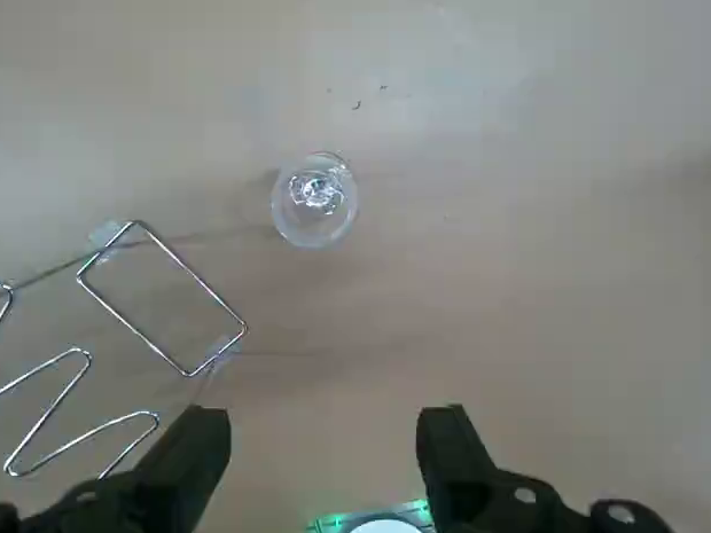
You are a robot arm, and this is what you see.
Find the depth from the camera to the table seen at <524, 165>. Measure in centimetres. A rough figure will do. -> about 54 cm
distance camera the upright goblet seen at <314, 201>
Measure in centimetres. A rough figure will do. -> about 55 cm
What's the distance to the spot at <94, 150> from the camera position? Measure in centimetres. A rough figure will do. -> about 52 cm
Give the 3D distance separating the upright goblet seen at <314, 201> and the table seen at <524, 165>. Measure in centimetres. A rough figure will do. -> about 26 cm
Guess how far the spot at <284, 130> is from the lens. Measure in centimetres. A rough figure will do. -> about 52 cm
